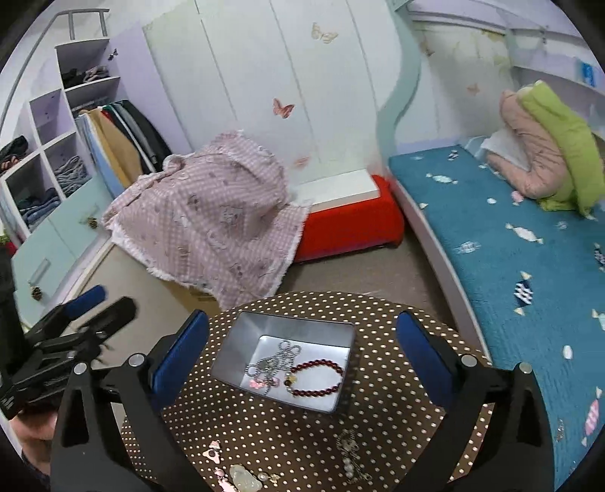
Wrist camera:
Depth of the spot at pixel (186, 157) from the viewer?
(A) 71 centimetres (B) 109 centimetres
(B)
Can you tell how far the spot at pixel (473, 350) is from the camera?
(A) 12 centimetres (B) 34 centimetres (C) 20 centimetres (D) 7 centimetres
(C)
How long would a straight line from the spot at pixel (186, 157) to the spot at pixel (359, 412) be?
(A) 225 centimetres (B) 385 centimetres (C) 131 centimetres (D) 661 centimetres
(C)
